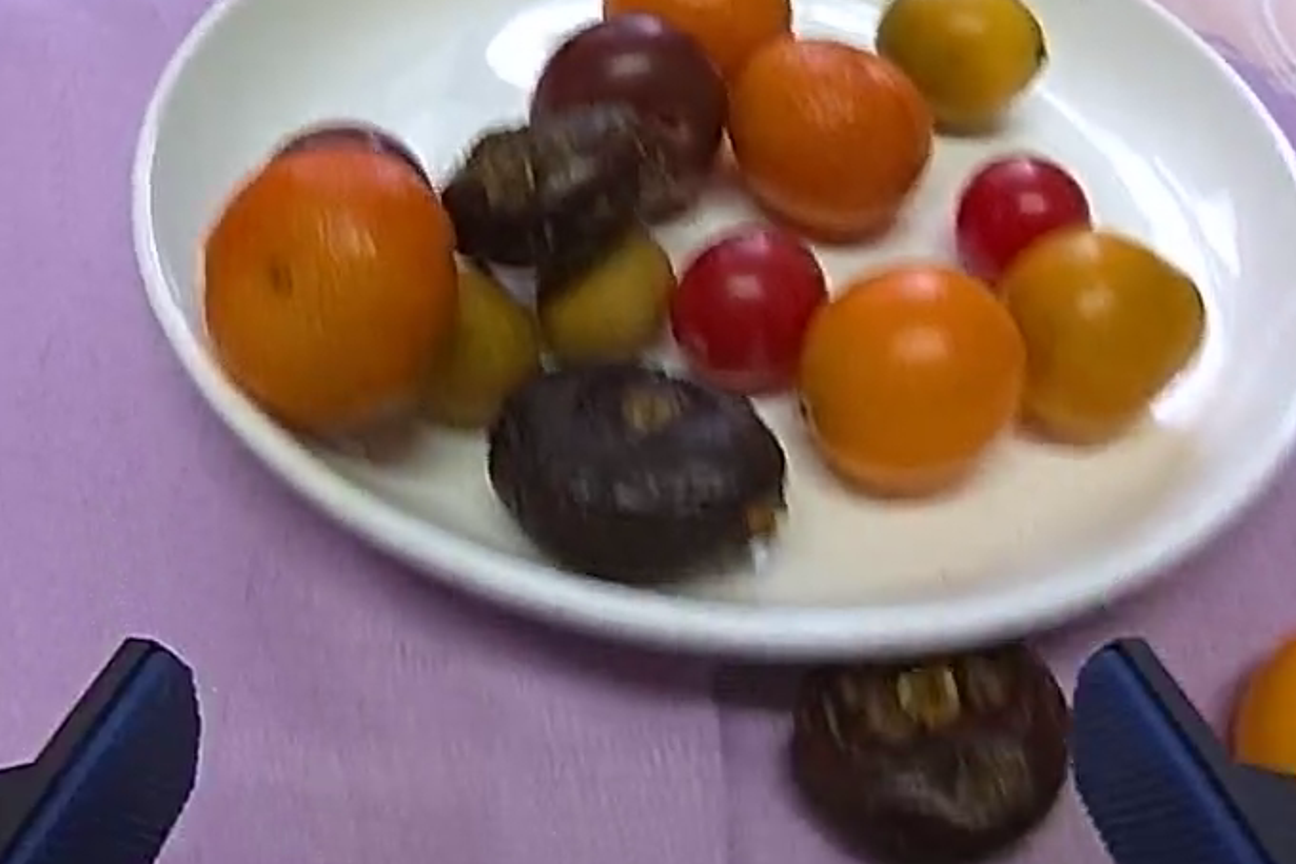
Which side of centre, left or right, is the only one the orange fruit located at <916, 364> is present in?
right

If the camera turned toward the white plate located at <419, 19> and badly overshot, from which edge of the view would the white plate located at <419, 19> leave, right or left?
right

